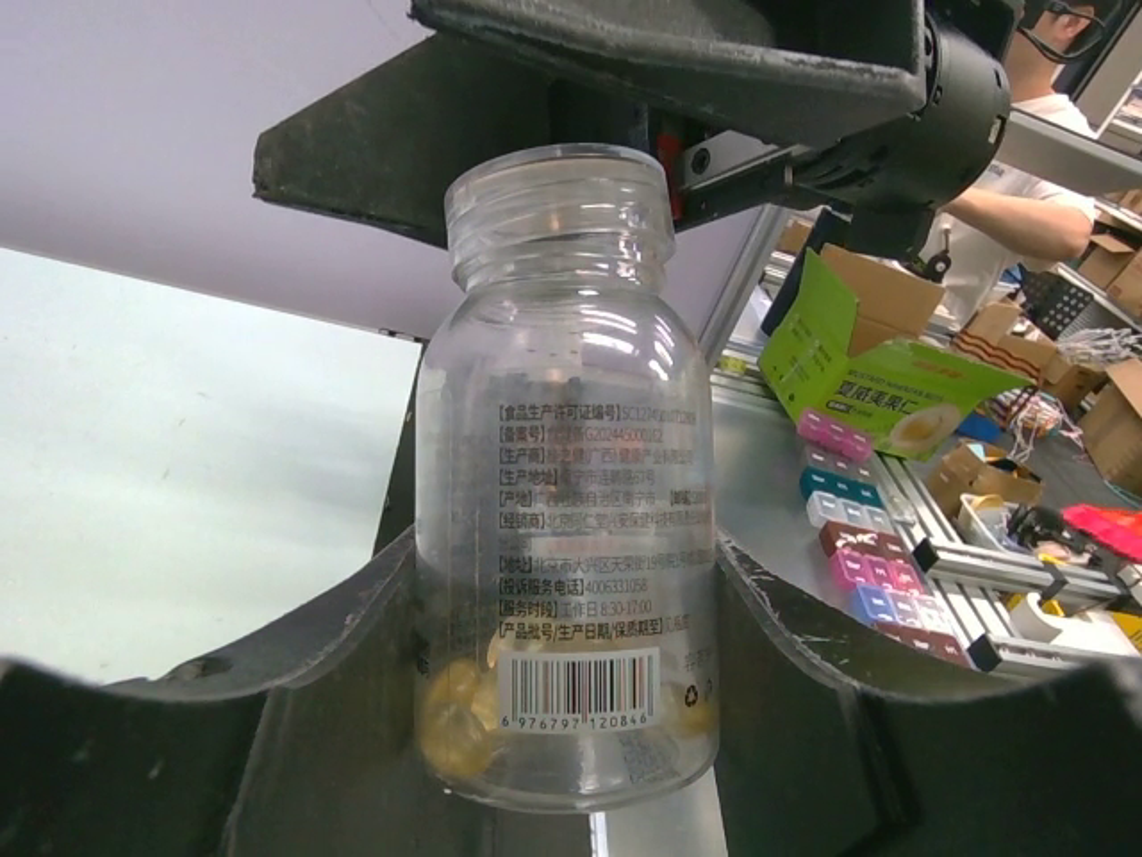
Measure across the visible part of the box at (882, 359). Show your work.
Real size ≈ 25.6 cm
Edges: (785, 319), (980, 400)
Apparent size = sqrt((980 - 785)^2 + (400 - 319)^2) = 211 px
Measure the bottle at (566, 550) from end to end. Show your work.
Real size ≈ 10.0 cm
Edges: (566, 147), (566, 811)
Apparent size = 811 - 147 = 664 px
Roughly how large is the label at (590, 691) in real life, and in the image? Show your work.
Real size ≈ 2.3 cm
Edges: (500, 695), (659, 689)
Apparent size = sqrt((659 - 500)^2 + (695 - 689)^2) = 159 px
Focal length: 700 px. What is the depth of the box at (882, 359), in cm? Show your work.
Depth = focal length * real size / apparent size = 700 * 25.6 / 211 = 84.9 cm
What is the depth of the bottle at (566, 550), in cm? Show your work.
Depth = focal length * real size / apparent size = 700 * 10.0 / 664 = 10.5 cm
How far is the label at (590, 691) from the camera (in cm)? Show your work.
Depth = focal length * real size / apparent size = 700 * 2.3 / 159 = 10.1 cm
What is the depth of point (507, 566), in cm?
10.1
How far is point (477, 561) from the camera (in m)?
0.103
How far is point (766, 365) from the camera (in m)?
0.961
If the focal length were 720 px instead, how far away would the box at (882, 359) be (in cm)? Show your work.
Depth = focal length * real size / apparent size = 720 * 25.6 / 211 = 87.4 cm
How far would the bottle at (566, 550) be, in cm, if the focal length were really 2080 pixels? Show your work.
Depth = focal length * real size / apparent size = 2080 * 10.0 / 664 = 31.3 cm
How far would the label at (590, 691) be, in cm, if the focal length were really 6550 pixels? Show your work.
Depth = focal length * real size / apparent size = 6550 * 2.3 / 159 = 94.7 cm
